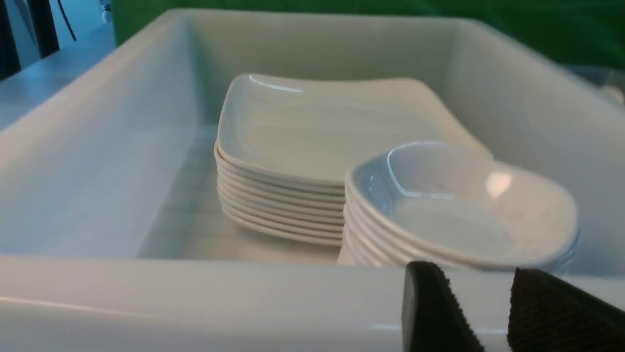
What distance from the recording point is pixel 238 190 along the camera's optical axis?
0.355 meters

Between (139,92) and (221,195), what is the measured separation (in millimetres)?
118

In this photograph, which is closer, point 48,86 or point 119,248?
point 119,248

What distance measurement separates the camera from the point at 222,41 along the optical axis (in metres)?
0.565

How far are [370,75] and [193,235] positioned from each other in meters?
0.332

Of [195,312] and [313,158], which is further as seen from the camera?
[313,158]

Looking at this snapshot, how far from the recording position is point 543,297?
4.02 inches

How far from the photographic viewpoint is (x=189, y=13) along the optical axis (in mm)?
552

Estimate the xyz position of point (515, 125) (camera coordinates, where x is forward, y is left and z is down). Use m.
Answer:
(0.426, -0.193, -0.054)

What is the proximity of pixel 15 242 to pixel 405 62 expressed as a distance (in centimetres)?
49.5

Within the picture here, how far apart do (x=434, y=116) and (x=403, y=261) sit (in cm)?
27.3

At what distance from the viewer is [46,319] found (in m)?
0.133

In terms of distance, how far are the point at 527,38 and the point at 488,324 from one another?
587 mm

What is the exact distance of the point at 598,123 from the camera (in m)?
0.320

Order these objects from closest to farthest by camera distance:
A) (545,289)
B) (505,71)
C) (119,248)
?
(545,289) < (119,248) < (505,71)

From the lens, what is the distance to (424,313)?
9.0cm

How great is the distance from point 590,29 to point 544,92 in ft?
1.024

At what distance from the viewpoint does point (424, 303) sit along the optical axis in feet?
0.307

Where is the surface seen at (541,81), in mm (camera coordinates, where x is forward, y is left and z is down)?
(392, -200, -88)

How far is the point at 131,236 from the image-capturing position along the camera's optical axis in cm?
36.0

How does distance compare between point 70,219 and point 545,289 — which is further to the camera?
point 70,219

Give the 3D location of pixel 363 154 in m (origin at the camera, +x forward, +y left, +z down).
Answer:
(0.416, -0.046, -0.026)

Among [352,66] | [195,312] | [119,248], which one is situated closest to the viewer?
[195,312]
